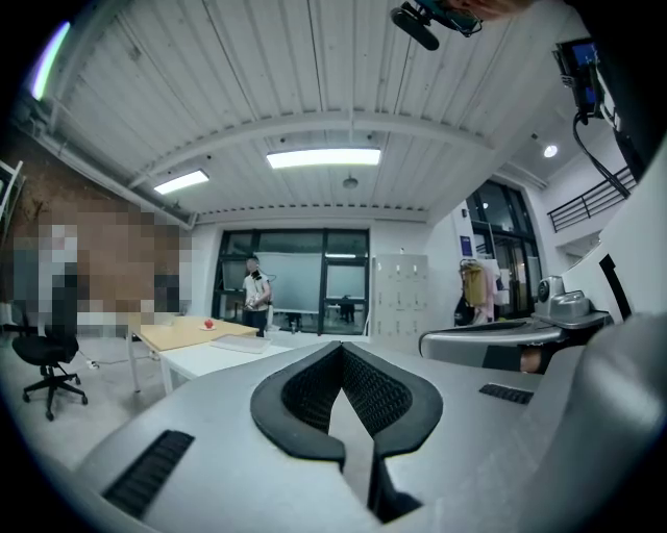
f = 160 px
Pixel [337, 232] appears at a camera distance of 3.38 m.
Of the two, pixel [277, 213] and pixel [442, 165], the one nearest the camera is pixel [442, 165].
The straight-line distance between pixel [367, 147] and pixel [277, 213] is 2.29 m.
